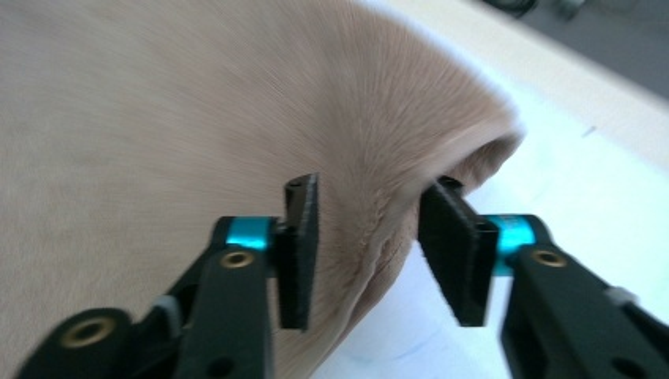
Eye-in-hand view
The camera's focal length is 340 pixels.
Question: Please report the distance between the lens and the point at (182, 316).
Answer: 0.062 m

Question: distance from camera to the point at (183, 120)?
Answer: 0.205 m

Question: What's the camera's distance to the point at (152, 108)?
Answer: 0.209 m

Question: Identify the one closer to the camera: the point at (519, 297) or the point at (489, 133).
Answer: the point at (519, 297)

